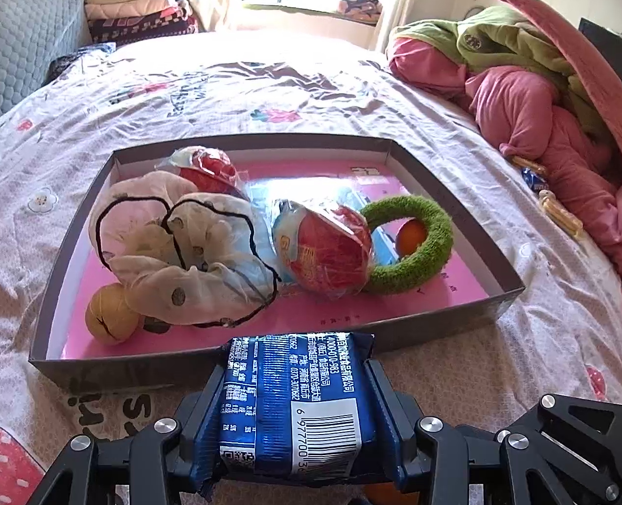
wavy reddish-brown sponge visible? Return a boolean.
False
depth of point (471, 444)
Around 6.6 cm.
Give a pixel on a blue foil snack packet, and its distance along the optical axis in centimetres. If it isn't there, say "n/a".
(301, 402), 8.7 cm
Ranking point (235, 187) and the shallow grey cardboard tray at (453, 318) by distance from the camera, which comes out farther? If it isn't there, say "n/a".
Point (235, 187).
